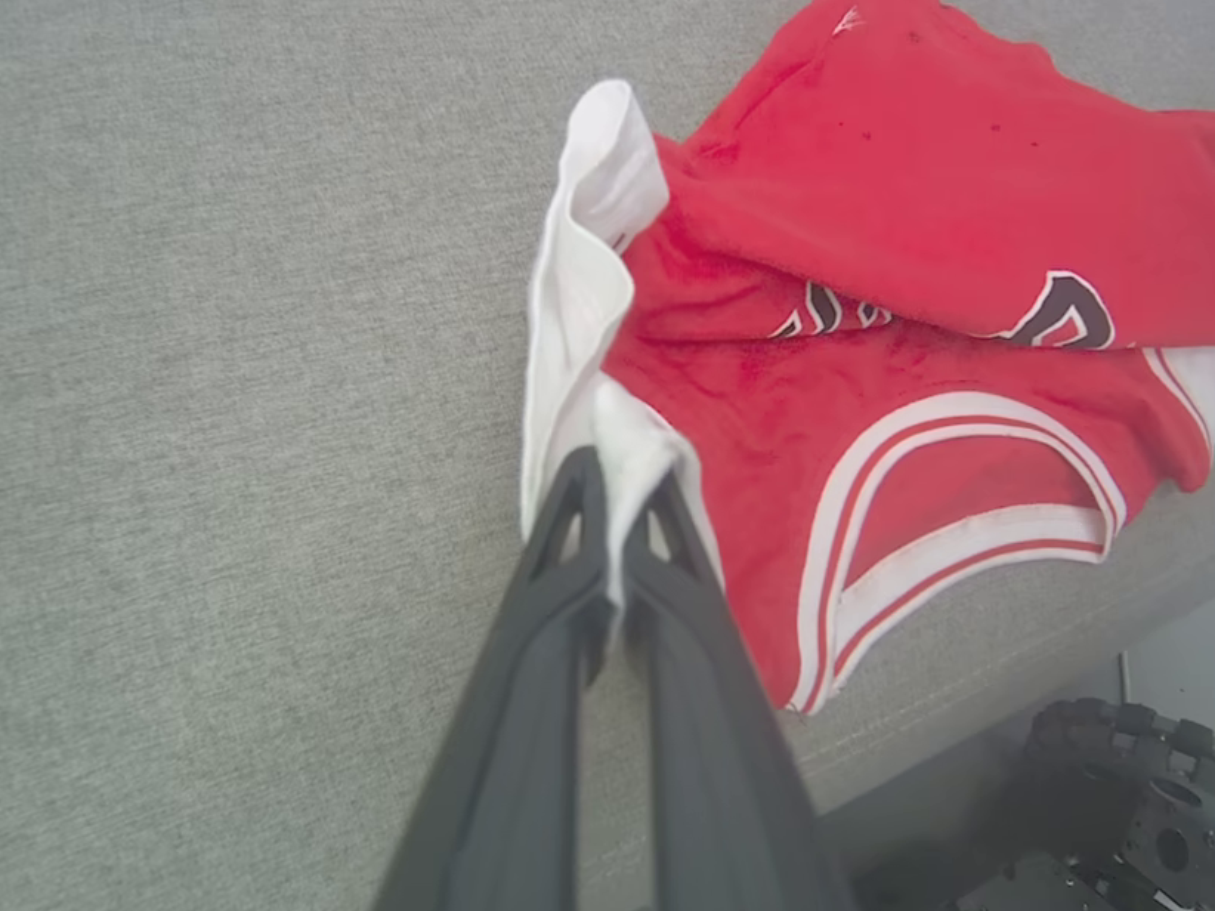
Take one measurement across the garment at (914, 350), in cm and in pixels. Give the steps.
Real size ≈ 22.7 cm
Endpoints: (726, 98), (1069, 558)
Size in the image = sqrt((1069 - 726)^2 + (558 - 98)^2) = 574 px
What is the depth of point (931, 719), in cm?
26.5
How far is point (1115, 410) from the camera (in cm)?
28.6
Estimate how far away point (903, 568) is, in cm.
25.6
